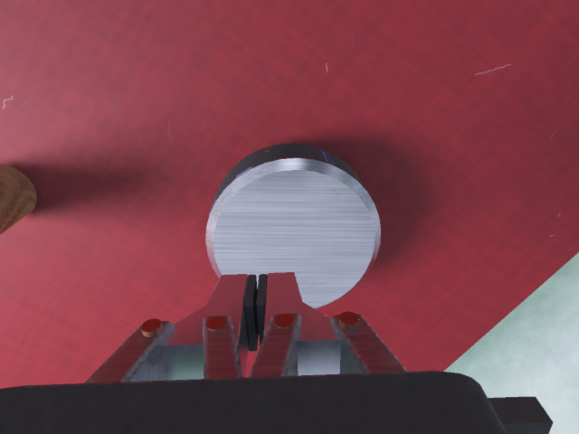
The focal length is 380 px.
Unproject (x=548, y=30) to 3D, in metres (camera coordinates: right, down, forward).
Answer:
(0.122, -0.088, 0.180)

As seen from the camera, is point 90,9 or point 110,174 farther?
point 110,174

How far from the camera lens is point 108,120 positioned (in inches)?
7.36

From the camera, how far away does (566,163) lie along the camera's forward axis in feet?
0.687

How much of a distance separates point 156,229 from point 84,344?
0.327 feet

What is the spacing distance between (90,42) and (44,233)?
0.349 feet

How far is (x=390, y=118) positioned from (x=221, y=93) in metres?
0.085

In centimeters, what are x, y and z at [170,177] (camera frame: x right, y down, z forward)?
(-6.2, -2.1, 20.1)

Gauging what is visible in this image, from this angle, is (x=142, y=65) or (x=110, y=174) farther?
(x=110, y=174)

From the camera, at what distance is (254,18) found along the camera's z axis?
0.171 metres

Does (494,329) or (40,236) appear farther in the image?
(494,329)

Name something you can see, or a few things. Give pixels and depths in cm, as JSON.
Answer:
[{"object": "can", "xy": [295, 221], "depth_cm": 17.7}]

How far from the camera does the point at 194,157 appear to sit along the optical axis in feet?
0.647

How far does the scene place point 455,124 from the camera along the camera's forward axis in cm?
19.7

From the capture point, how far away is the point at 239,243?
180mm

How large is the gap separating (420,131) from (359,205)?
5.7cm

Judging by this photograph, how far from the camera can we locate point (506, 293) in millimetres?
246

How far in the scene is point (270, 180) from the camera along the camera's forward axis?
0.550 ft
